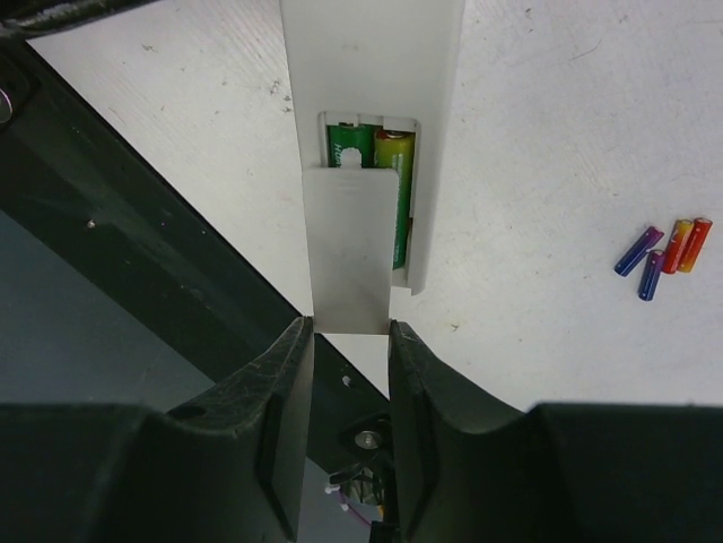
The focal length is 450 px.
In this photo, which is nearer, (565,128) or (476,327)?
(565,128)

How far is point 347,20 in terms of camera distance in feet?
0.282

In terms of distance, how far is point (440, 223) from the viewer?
1.145ft

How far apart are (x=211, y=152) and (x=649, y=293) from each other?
362mm

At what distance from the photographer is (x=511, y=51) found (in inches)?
11.00

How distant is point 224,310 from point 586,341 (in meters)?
0.334

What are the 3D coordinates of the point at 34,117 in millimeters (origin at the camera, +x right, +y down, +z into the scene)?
(-245, -115, 332)

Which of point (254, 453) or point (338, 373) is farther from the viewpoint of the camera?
point (338, 373)

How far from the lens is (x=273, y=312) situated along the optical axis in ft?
1.357

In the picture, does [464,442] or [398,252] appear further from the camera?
[398,252]

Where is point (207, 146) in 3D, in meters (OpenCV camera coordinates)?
(-0.114, -0.092, 0.332)

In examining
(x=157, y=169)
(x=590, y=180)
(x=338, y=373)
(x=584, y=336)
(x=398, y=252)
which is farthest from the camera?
(x=338, y=373)

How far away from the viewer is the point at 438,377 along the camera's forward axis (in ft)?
0.300

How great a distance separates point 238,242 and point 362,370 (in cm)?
17.6

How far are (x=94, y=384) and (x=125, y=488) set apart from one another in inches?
21.64

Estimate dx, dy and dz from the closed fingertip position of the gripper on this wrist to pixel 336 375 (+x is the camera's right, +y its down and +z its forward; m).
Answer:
(-0.021, 0.088, 0.304)

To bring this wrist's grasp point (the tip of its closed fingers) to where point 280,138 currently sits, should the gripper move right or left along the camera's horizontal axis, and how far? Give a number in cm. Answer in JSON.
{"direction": "left", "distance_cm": 5.4}

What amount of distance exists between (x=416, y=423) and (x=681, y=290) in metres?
0.385

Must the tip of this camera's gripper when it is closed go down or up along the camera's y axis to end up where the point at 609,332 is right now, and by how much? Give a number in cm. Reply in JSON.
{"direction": "down", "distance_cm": 3.6}

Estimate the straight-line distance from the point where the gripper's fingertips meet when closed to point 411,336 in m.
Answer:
0.033

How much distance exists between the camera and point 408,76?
3.63 inches

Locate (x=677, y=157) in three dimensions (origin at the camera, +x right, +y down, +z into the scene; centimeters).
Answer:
(22.1, -7.8, 30.5)

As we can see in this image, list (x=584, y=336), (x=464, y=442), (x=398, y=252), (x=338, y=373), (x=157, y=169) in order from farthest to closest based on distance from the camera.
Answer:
(x=338, y=373) → (x=584, y=336) → (x=157, y=169) → (x=398, y=252) → (x=464, y=442)

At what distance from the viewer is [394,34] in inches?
3.39

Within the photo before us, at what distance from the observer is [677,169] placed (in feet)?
1.015

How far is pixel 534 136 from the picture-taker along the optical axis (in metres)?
0.306

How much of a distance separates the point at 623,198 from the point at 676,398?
23.5 centimetres
